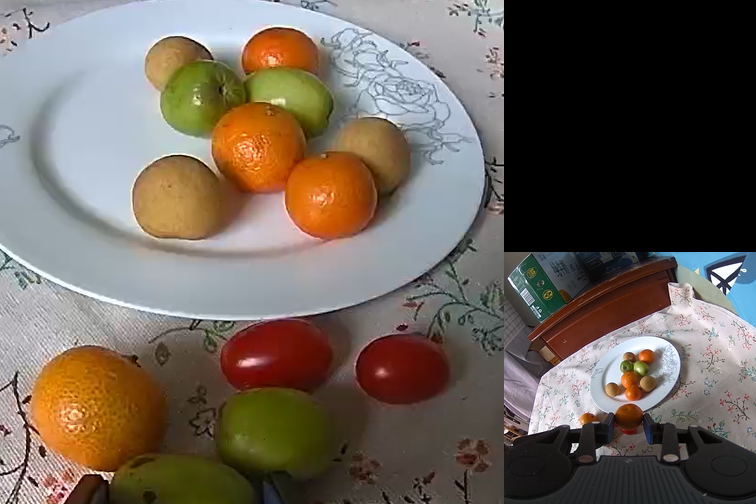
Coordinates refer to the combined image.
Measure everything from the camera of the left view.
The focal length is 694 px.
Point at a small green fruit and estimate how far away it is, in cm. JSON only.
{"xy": [275, 430], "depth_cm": 16.1}
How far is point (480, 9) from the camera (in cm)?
34.8
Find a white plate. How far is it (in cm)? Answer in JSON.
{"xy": [42, 166], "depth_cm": 24.5}
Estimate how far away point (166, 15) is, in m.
0.31
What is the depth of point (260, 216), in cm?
23.1
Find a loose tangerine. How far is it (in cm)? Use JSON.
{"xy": [99, 405], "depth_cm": 16.1}
